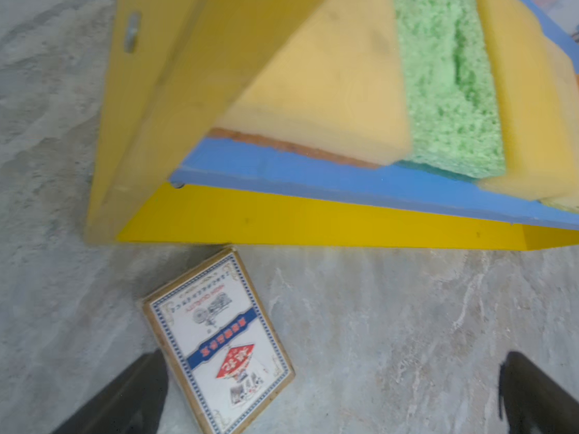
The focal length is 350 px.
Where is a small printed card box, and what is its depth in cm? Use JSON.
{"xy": [227, 359], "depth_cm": 20.1}
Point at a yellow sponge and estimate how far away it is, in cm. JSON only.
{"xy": [542, 169], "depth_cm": 17.1}
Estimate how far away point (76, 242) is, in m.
0.187
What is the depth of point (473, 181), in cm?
17.4
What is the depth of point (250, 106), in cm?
8.4
